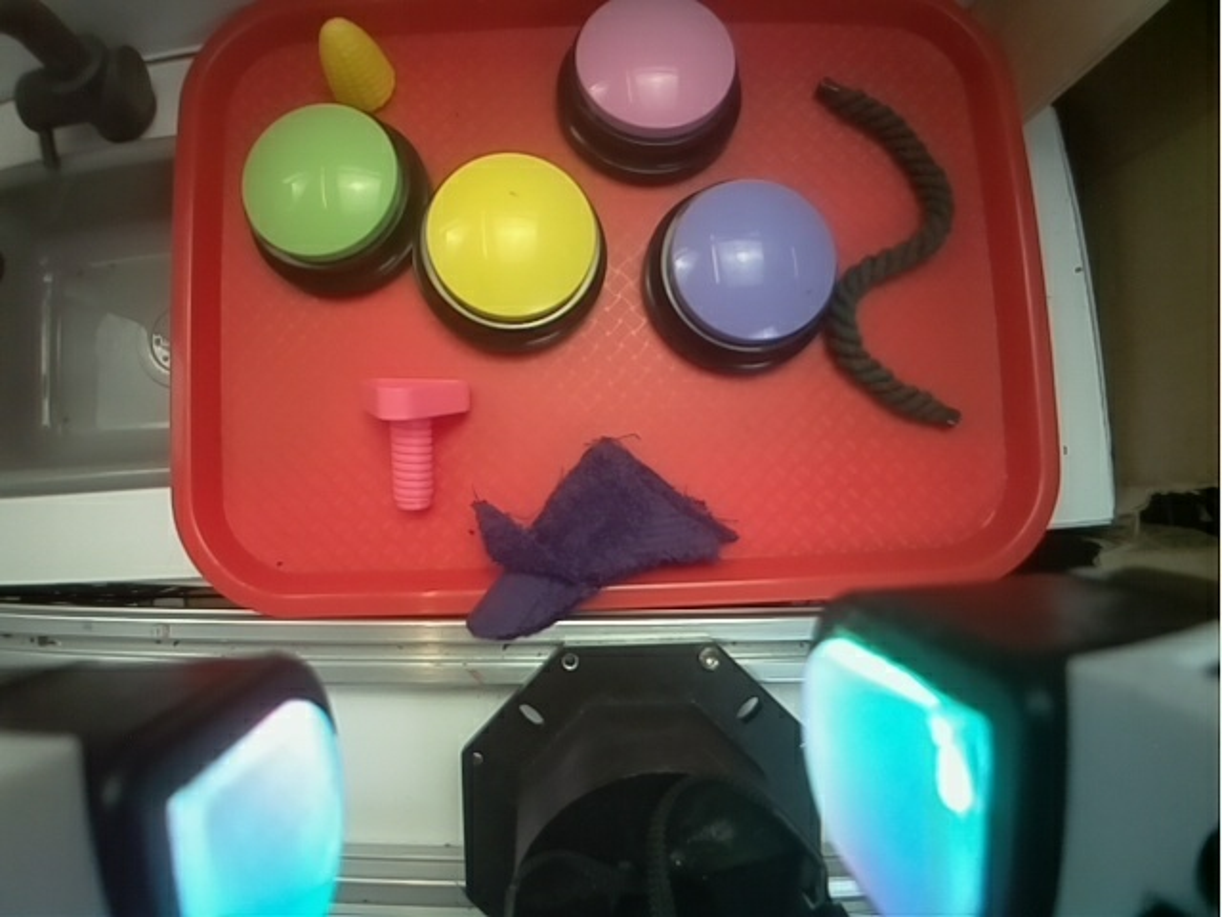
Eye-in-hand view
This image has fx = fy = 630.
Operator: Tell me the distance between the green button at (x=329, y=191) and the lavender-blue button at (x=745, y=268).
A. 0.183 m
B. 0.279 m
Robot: A
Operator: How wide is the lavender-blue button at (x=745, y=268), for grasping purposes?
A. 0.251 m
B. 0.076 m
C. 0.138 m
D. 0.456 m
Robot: B
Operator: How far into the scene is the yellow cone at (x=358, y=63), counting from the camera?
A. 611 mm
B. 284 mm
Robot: B
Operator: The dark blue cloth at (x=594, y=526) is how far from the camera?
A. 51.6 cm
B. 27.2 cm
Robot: B
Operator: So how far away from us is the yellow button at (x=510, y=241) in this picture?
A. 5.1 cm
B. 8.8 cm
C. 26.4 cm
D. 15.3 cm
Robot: C
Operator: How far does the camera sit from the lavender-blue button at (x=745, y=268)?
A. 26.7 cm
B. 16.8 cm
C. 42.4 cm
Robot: A
